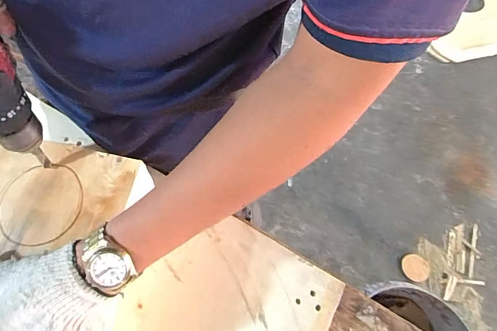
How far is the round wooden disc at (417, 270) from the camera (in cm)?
113.3
